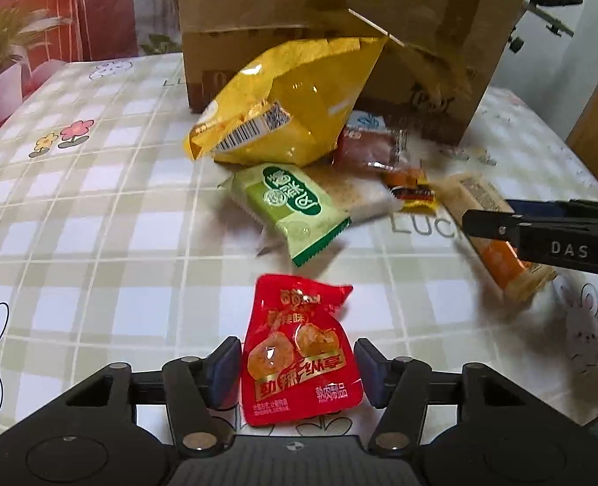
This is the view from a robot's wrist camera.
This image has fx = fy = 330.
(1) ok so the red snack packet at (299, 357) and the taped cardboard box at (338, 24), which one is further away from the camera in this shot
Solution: That's the taped cardboard box.
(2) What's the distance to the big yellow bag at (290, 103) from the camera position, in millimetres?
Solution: Close to 167mm.
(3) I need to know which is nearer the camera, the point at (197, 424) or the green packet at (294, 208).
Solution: Going with the point at (197, 424).
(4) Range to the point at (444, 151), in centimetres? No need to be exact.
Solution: Around 31cm.
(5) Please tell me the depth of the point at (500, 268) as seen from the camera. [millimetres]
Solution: Roughly 205mm.
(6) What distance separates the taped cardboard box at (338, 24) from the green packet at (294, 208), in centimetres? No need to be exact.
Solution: 16cm or so.
